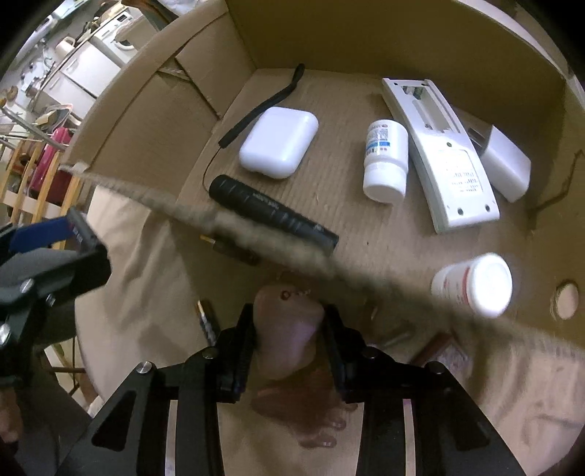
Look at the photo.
1. Along the viewing direction, how far away is the spot at [323, 222]?
A. 21.9cm
B. 13.1cm
C. 7.8cm
D. 36.7cm
B
2. From the camera, how far is the spot at [240, 101]?
A. 16.4cm
B. 29.7cm
C. 5.0cm
D. 9.1cm
A
3. Estimate depth: the spot at [391, 178].
A. 5.2cm
B. 7.4cm
C. 10.5cm
D. 15.0cm
C
